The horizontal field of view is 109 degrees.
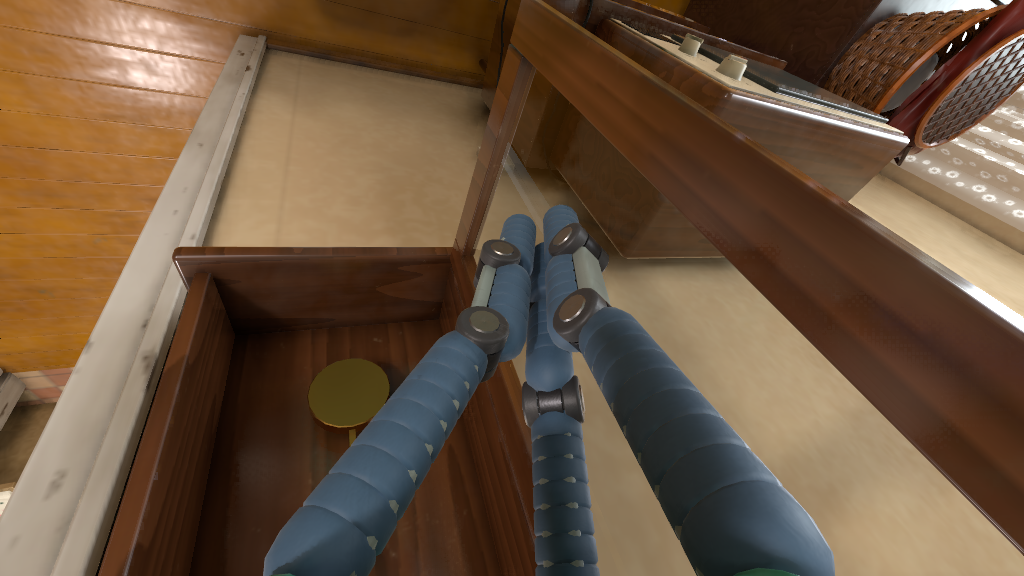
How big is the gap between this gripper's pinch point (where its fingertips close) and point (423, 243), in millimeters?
553

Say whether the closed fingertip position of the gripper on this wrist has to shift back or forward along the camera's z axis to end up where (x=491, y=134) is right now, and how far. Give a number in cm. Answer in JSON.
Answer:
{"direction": "forward", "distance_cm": 17.8}

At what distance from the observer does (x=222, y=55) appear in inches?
44.50

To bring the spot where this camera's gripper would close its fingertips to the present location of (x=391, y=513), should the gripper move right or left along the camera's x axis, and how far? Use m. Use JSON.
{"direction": "left", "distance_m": 0.034}

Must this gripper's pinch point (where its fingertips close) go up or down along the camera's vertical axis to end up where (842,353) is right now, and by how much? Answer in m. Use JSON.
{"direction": "down", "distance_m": 0.039}

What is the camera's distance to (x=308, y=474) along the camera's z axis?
37.1cm

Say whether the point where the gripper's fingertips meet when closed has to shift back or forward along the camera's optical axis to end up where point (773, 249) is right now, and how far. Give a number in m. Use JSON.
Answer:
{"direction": "back", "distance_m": 0.039}

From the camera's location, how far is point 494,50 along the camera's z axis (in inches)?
44.77

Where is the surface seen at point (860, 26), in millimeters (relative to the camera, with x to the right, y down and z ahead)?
(905, -679, 952)

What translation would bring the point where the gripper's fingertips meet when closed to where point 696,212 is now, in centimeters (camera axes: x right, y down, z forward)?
(6.3, -1.2, -1.3)

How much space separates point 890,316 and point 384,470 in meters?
0.133

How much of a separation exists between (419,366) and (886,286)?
0.127 metres

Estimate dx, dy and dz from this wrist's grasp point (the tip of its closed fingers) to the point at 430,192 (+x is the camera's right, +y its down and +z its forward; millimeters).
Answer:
(-194, -192, 645)

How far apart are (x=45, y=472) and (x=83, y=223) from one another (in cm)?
160.6

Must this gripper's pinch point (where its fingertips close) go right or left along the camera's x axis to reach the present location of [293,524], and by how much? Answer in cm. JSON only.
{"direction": "left", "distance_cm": 4.7}

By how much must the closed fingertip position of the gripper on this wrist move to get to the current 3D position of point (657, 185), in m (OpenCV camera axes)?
(0.054, -0.028, 0.005)

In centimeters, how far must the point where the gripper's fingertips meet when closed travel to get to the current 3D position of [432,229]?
58.9

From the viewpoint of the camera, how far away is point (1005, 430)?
8.3 centimetres

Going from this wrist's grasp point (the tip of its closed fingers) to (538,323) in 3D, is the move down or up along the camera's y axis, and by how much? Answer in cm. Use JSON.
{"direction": "down", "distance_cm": 3.2}

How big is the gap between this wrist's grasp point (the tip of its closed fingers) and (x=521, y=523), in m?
0.258
